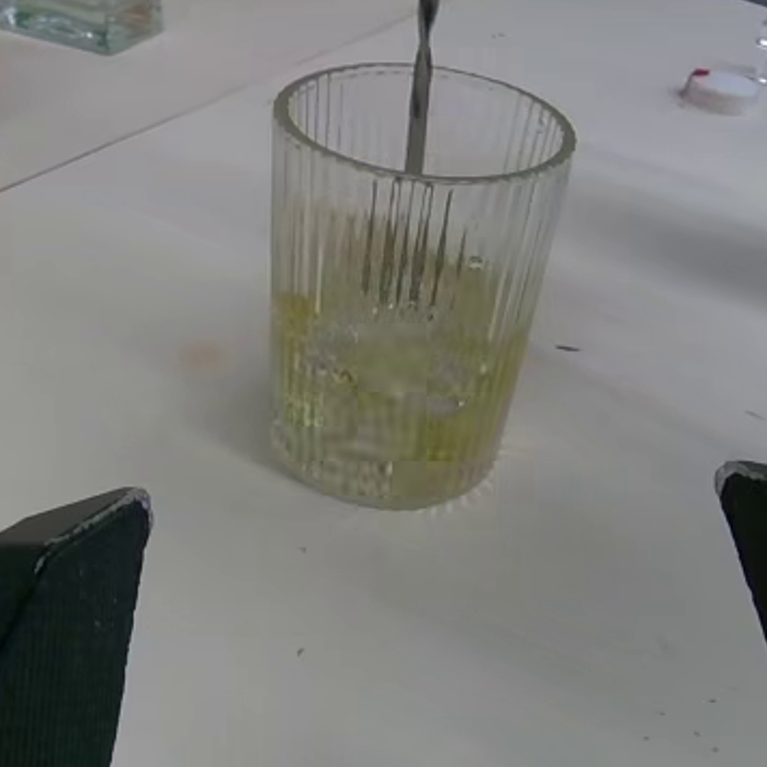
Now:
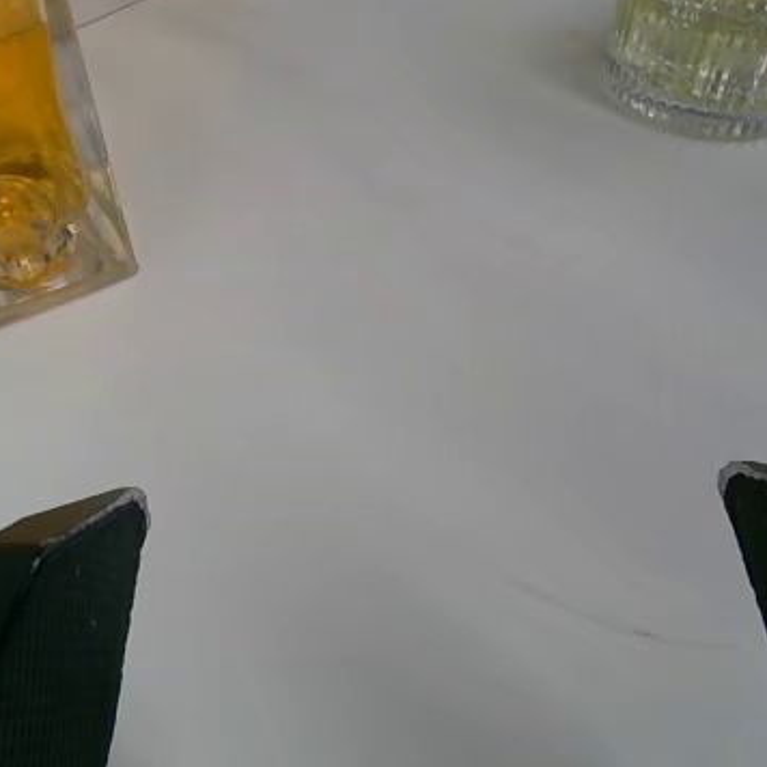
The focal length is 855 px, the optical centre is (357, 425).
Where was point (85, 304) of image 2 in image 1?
out of view
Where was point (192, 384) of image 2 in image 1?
out of view
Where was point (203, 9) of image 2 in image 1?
out of view
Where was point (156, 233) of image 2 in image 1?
out of view
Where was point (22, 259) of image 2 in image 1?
out of view
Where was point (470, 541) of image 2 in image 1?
out of view
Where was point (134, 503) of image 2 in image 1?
on the gripper
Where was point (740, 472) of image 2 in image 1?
on the gripper
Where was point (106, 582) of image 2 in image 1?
on the gripper
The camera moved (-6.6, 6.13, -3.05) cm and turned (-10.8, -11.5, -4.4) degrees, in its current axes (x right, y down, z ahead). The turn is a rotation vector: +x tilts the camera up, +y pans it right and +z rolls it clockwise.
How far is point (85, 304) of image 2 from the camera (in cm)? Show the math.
Same point in image 1: out of view, so can't triangulate
Depth ≈ 22.7 cm
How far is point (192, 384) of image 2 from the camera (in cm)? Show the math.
Same point in image 1: out of view, so can't triangulate
Depth ≈ 20.8 cm
